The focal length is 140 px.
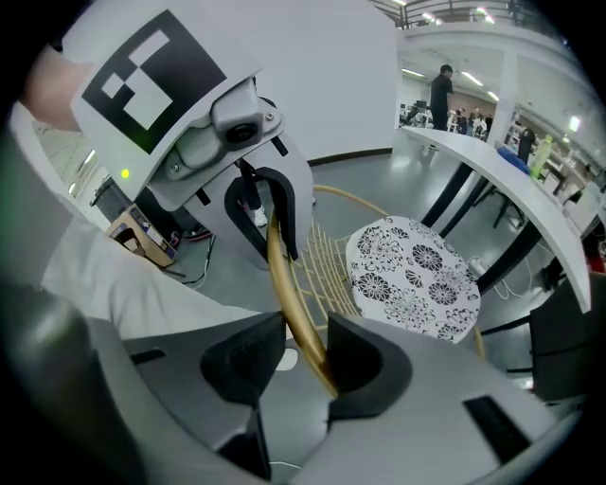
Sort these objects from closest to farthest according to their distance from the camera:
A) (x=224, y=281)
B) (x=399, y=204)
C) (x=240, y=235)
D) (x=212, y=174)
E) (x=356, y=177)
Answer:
(x=212, y=174) → (x=240, y=235) → (x=224, y=281) → (x=399, y=204) → (x=356, y=177)

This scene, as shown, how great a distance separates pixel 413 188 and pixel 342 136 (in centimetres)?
108.2

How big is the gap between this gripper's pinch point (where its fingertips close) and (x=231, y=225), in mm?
85

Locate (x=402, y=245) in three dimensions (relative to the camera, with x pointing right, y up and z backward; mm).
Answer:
(312, -13, -405)

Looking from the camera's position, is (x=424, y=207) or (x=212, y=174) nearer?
(x=212, y=174)

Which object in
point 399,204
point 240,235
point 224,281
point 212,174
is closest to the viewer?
point 212,174

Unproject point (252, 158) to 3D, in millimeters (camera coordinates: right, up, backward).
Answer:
(-39, 61, -93)

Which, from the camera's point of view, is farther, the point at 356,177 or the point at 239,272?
the point at 356,177

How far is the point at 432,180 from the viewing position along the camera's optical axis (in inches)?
56.58

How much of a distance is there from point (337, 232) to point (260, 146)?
1095 millimetres

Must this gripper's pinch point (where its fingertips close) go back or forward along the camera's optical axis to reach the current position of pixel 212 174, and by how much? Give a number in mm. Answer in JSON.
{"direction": "back", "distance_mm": 21}

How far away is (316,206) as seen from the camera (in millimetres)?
1335

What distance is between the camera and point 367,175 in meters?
1.548

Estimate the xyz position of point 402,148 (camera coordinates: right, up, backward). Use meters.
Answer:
(1.807, 1.727, -2.063)

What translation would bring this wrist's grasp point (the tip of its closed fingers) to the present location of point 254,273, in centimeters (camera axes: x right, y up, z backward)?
(-37.5, -18.6, -92.3)

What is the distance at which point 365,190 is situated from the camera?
1.390 m

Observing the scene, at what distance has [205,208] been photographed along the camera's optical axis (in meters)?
0.096

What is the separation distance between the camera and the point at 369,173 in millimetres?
1575

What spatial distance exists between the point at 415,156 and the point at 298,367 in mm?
3084

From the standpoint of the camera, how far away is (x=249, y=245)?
0.124 meters

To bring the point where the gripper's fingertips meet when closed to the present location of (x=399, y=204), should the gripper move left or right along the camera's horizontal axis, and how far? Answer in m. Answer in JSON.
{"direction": "right", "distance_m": 0.928}

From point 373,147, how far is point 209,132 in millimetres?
2438

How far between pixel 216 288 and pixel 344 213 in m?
1.241

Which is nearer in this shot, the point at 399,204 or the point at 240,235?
the point at 240,235

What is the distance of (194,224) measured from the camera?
1.096 meters

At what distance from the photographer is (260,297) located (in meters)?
0.920

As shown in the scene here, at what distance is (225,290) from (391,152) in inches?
113.56
